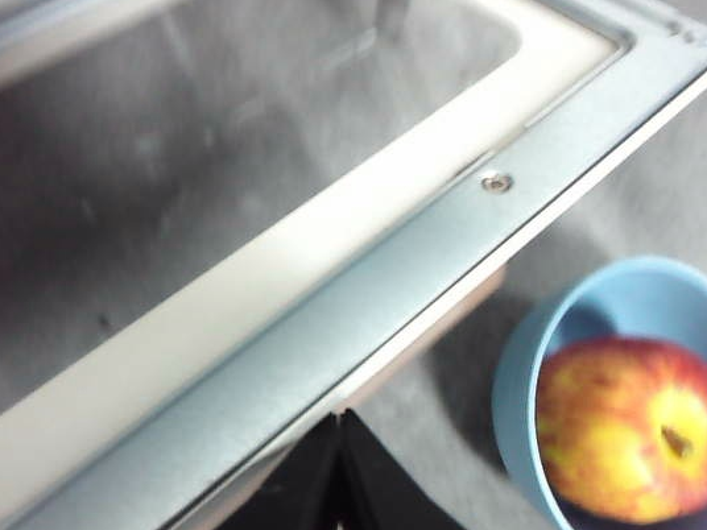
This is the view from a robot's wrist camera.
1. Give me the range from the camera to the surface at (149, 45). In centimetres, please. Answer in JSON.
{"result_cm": 24.5}
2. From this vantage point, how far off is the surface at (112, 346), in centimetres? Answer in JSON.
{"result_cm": 13.4}
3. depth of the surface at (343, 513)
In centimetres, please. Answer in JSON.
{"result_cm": 11.0}
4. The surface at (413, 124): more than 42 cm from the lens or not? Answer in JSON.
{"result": false}
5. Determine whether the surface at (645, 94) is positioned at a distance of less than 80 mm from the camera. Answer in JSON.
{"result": false}
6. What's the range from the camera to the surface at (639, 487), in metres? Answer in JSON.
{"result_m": 0.216}
